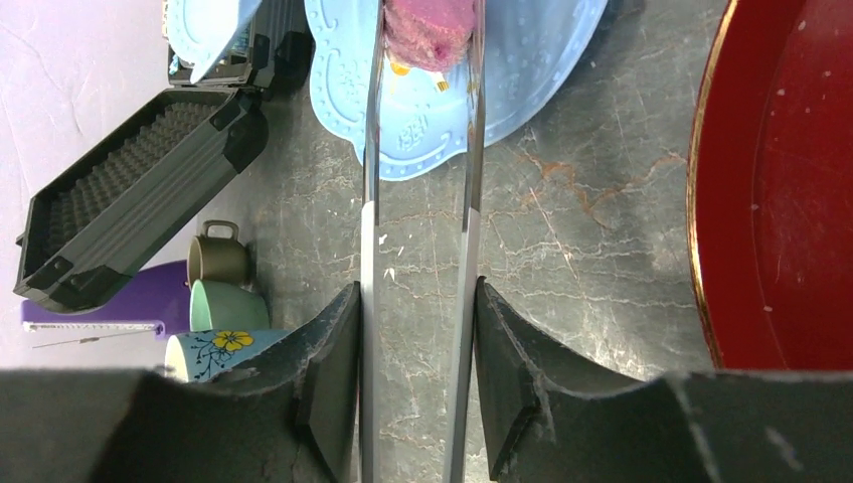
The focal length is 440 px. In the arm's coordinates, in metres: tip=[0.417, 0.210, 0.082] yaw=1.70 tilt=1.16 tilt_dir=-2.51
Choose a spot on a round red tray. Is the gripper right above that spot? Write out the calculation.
Round red tray: pixel (772, 145)
Spot straight below the gripper: (539, 284)
Offset right in the image ≈ 0.087 m
Offset up in the image ≈ 0.044 m
Image right, in the arm's axes = (cos(yaw), sin(yaw)) = (cos(1.70), sin(1.70)) = (-0.129, 0.992)
Image up, in the arm's axes = (-sin(yaw), cos(yaw)) = (-0.992, -0.129)
Move = offset right · image right + offset up · image up = 0.087 · (-0.129, 0.992) + 0.044 · (-0.992, -0.129) = (-0.055, 0.081) m
Target = tip + move = (0.417, 0.210) + (-0.055, 0.081) = (0.362, 0.291) m
Distance to move = √((-0.055)² + 0.081²) = 0.098 m
Lined up (within 0.02 m)? 0.098 ≥ 0.02, so no
